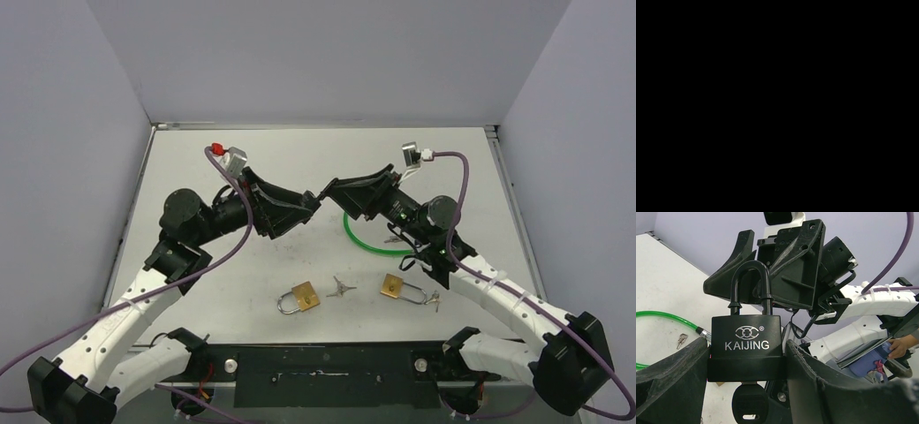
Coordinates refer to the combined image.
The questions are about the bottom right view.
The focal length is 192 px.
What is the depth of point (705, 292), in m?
0.20
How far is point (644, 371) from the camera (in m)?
0.08
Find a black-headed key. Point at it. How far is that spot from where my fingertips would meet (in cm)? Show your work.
Where the fingertips would meet: pixel (746, 342), depth: about 14.9 cm
Black-headed key: pixel (749, 404), depth: about 13.5 cm
Forward = object depth - fingertip depth = 13.5 - 14.9 = -1.4 cm
Right of the fingertips: about 0.2 cm
Down from the fingertips: about 4.3 cm
Total distance = sqrt(forward^2 + right^2 + down^2) = sqrt((-1.4)^2 + 0.2^2 + 4.3^2) = 4.5 cm
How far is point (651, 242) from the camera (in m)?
0.77
